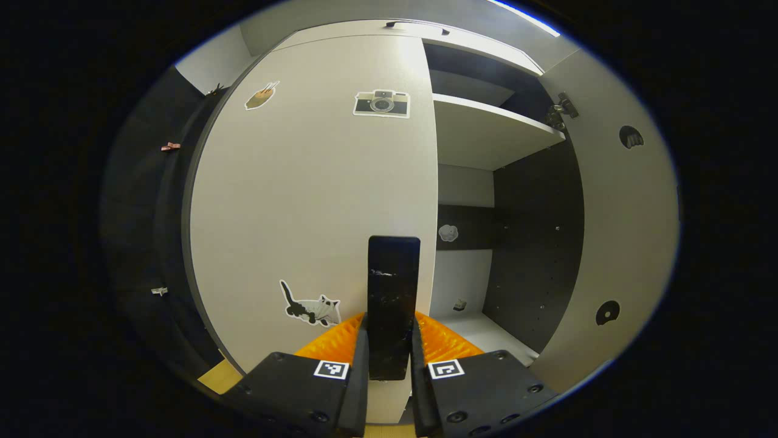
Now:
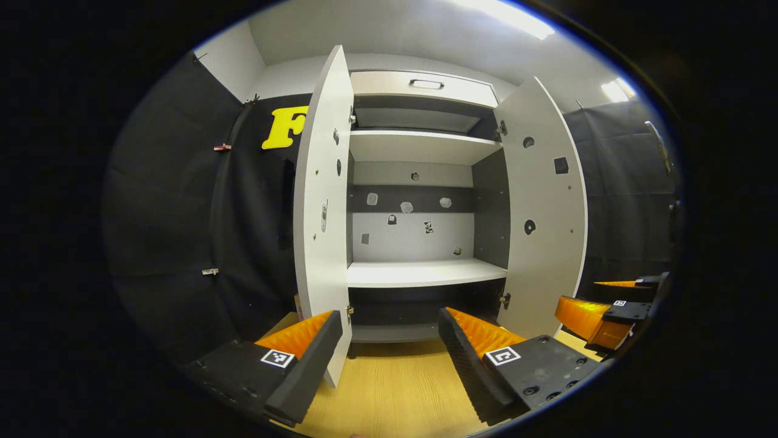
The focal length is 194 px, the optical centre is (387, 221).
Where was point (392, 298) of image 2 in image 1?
hidden
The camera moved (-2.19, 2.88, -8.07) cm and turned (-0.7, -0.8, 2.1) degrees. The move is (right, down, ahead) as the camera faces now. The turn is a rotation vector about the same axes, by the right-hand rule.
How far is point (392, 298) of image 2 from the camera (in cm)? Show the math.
In image 1: hidden, so can't triangulate
Depth by eye: about 21.0 cm
